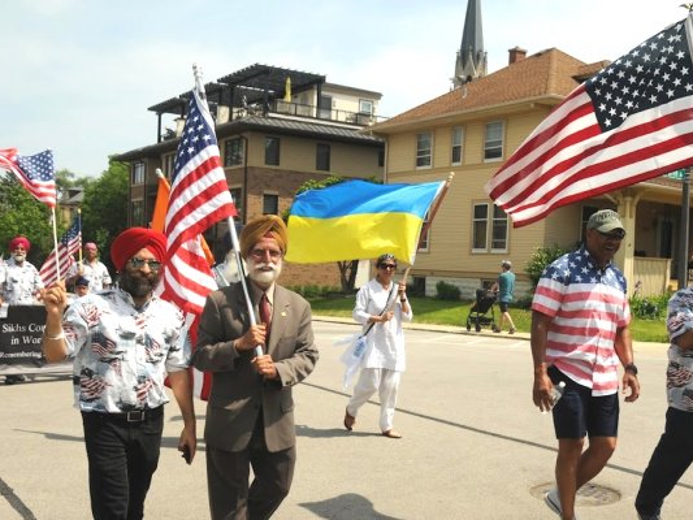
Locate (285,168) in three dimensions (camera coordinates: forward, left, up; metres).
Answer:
(40.87, 3.19, 4.79)

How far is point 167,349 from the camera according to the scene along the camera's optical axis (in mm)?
4039

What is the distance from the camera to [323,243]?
727 cm

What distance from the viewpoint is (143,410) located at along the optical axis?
153 inches

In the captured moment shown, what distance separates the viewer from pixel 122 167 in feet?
213

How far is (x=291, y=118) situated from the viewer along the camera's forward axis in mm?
42834

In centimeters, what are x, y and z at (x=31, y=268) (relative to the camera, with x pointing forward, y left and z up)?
(1263, 505, -14)

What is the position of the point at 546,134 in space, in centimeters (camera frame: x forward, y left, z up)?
(539, -139, 87)

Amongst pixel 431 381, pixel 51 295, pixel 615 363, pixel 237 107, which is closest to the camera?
pixel 51 295

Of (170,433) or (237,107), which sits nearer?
(170,433)

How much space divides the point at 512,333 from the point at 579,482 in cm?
1618

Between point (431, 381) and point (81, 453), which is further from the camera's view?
point (431, 381)

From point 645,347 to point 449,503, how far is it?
13555 millimetres

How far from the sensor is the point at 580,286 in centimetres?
470

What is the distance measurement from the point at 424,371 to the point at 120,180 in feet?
178

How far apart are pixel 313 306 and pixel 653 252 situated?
13.4m

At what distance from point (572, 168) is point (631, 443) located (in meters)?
3.56

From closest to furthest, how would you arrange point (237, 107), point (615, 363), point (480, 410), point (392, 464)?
point (615, 363)
point (392, 464)
point (480, 410)
point (237, 107)

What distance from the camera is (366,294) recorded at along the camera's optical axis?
8248 millimetres

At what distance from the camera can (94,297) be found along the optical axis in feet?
13.1

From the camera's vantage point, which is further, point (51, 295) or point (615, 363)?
point (615, 363)

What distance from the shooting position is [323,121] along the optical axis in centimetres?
4396

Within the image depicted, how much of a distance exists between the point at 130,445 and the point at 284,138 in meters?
37.7
